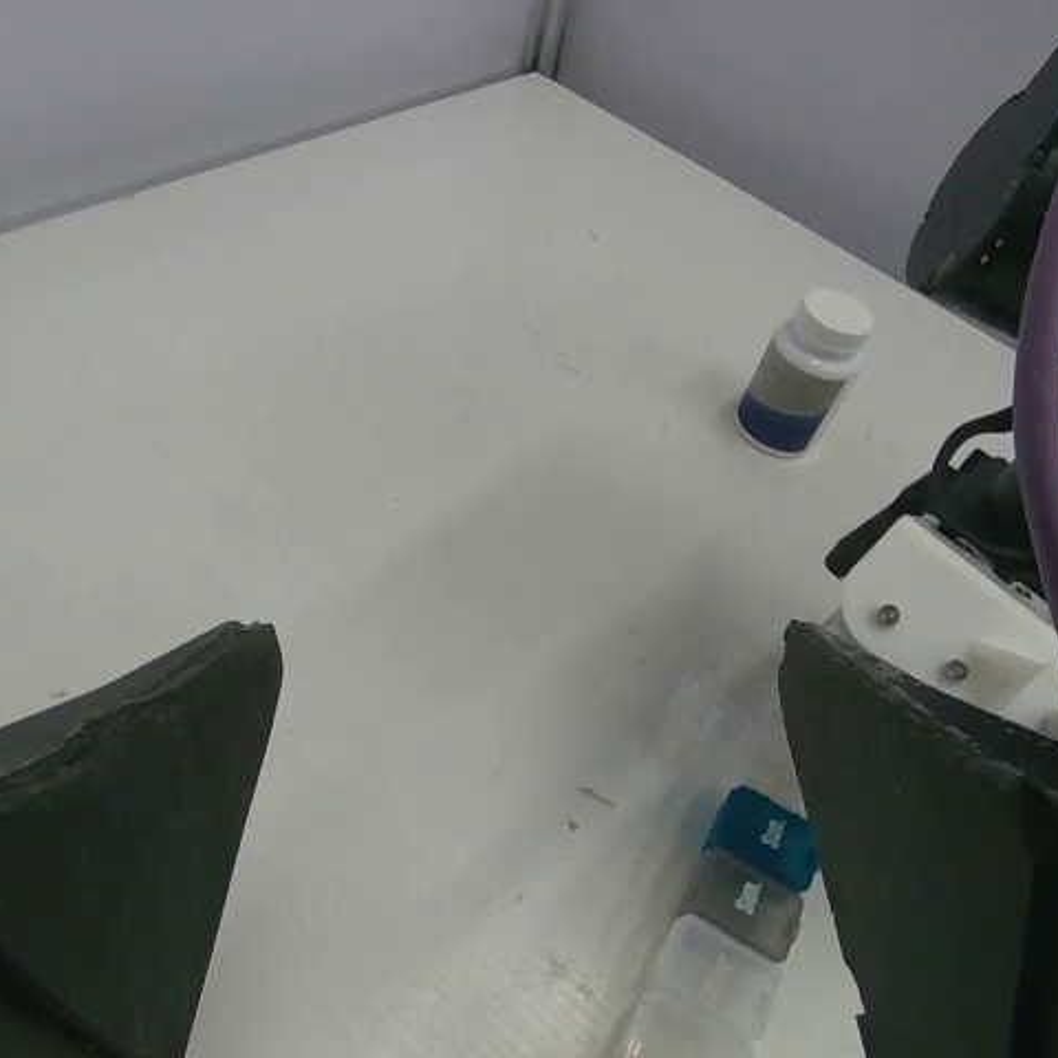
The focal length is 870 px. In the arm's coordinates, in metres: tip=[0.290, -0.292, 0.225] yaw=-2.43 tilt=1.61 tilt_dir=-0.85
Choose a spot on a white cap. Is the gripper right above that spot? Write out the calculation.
White cap: pixel (834, 325)
Going straight down, the gripper lands at: (423, 971)
Gap right in the image ≈ 0.175 m
Gap up in the image ≈ 0.289 m
Image right, in the arm's axes = (cos(yaw), sin(yaw)) = (cos(-2.43), sin(-2.43)) = (-0.757, -0.653)
Image up, in the arm's axes = (-sin(yaw), cos(yaw)) = (0.653, -0.757)
Move = gap right · image right + gap up · image up = 0.175 · (-0.757, -0.653) + 0.289 · (0.653, -0.757) = (0.056, -0.333) m
New position = tip + move = (0.290, -0.292) + (0.056, -0.333) = (0.346, -0.625) m
Length of the move = √(0.056² + (-0.333)²) = 0.338 m
Lined up (within 0.02 m)? 0.338 ≥ 0.02, so no
